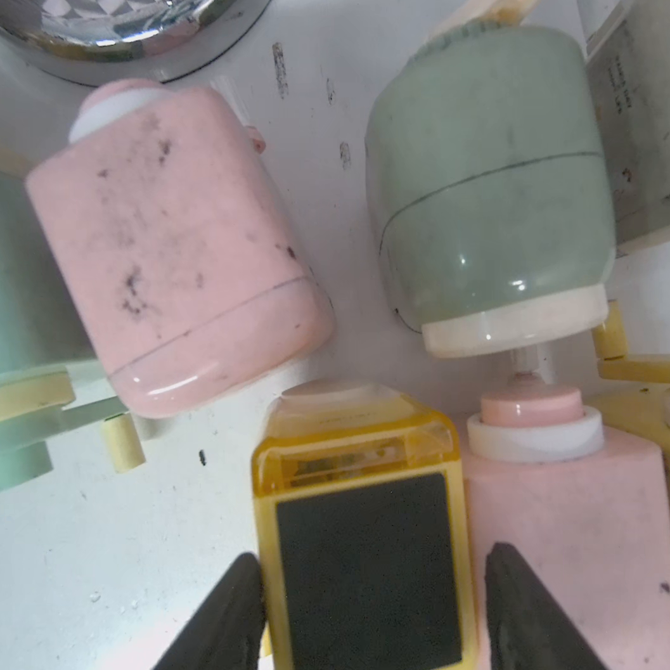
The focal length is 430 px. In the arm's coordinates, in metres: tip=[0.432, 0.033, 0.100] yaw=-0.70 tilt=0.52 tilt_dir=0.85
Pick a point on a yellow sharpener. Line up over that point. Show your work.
Yellow sharpener: pixel (366, 599)
Going straight down, the gripper lands at: (351, 567)
Gap right in the image ≈ 0.002 m
Gap up in the image ≈ -0.002 m
Image right, in the arm's axes = (cos(yaw), sin(yaw)) = (cos(-0.70), sin(-0.70)) = (0.765, -0.644)
Image up, in the arm's axes = (-sin(yaw), cos(yaw)) = (0.644, 0.765)
Move = gap right · image right + gap up · image up = 0.002 · (0.765, -0.644) + (-0.002) · (0.644, 0.765) = (0.000, -0.003) m
Target = tip + move = (0.432, 0.033) + (0.000, -0.003) = (0.432, 0.030) m
Length of the move = √(0.000² + (-0.003)²) = 0.003 m
Lined up to begin with (within 0.02 m)? 0.003 < 0.02, so yes
